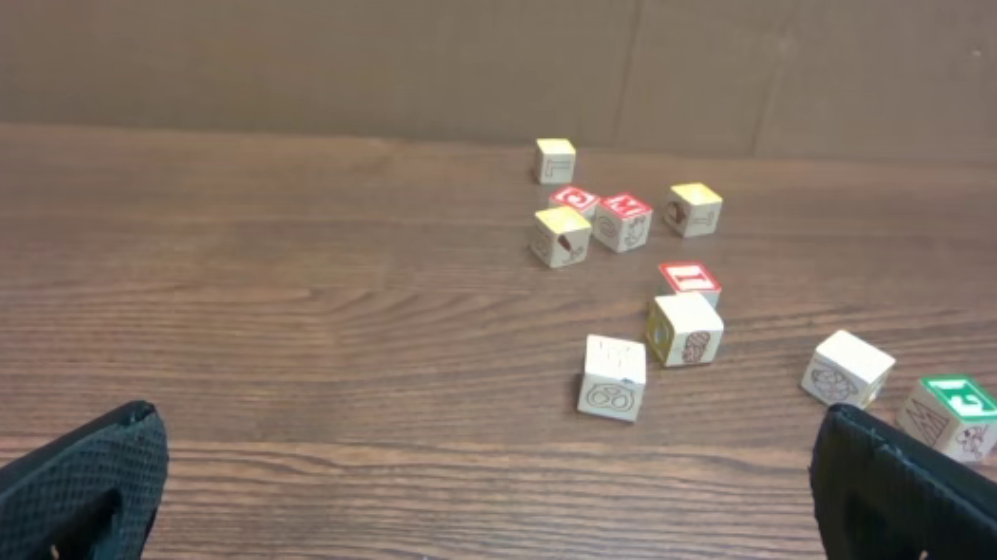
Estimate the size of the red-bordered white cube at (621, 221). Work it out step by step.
True span ≈ 4.5 cm
Endpoints: (617, 251), (626, 193)
Apparent span = √((626 − 617)² + (251 − 193)²) = 59 px
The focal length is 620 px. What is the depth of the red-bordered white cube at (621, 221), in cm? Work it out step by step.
Distance = focal length × true span ÷ apparent span = 620 × 4.5 ÷ 59 = 47.3 cm
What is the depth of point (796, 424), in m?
0.322
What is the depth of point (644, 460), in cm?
29.6
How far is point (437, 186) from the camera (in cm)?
53.1
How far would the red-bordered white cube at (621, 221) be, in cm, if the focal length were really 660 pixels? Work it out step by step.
Distance = focal length × true span ÷ apparent span = 660 × 4.5 ÷ 59 = 50.3 cm
